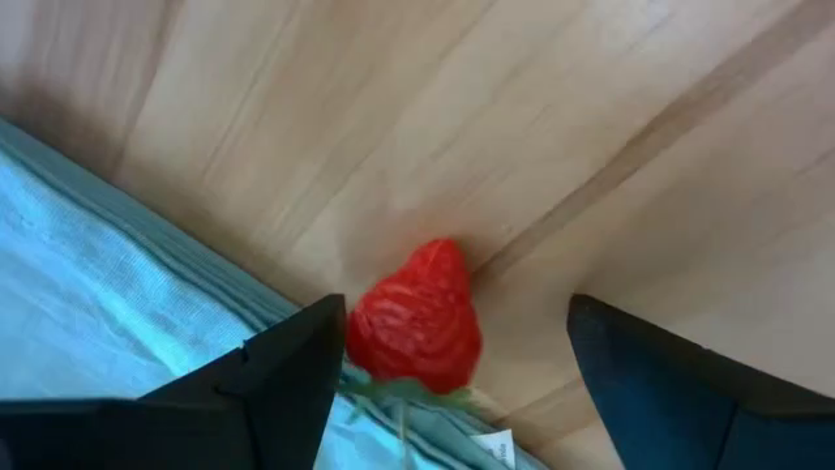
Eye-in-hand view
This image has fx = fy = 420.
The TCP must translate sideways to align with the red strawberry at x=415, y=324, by 1.1 cm to the left.
